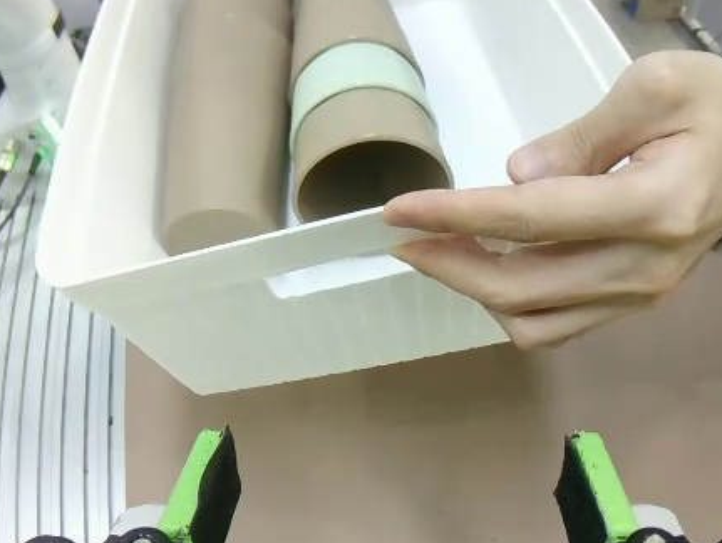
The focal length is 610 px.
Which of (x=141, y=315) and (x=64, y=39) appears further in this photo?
(x=64, y=39)

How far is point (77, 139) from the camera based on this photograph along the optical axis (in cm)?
27.7

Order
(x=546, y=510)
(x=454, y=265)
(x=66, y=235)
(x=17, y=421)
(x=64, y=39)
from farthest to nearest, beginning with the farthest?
(x=64, y=39) > (x=17, y=421) > (x=546, y=510) > (x=66, y=235) > (x=454, y=265)

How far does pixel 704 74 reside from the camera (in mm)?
164

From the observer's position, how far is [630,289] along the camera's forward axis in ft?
0.592

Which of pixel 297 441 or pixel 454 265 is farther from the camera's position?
pixel 297 441

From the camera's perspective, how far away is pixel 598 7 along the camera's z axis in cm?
222.1

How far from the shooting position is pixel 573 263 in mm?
182

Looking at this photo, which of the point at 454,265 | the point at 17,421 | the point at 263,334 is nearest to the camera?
the point at 454,265

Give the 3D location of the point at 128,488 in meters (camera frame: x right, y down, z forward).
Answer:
(-0.186, 0.173, 0.437)

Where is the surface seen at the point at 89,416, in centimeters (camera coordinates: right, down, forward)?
(-30.4, 16.2, 61.7)

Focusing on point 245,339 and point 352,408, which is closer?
point 245,339

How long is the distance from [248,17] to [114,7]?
92 millimetres

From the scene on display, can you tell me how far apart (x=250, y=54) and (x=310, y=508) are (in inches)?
12.66

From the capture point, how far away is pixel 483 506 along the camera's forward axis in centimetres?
41.7

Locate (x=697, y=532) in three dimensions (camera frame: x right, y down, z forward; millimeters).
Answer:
(260, 200, 385)

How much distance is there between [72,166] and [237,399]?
262 mm

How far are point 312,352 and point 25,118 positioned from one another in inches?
27.79

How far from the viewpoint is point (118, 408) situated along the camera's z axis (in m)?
0.622

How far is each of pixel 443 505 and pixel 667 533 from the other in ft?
1.164

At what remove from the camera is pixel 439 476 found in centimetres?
43.2

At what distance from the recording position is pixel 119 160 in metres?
0.313

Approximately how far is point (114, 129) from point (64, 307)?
1.547 feet
